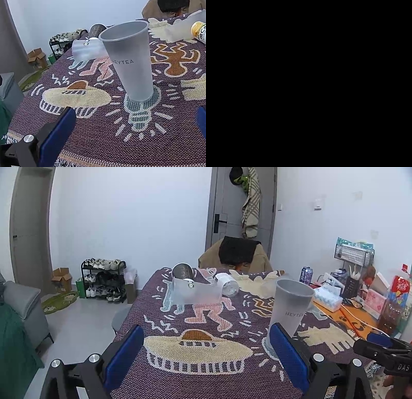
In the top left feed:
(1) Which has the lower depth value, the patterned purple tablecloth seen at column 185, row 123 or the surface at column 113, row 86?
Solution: the patterned purple tablecloth seen at column 185, row 123
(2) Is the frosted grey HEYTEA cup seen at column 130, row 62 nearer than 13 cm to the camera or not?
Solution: no
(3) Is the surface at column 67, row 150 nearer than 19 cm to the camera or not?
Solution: no
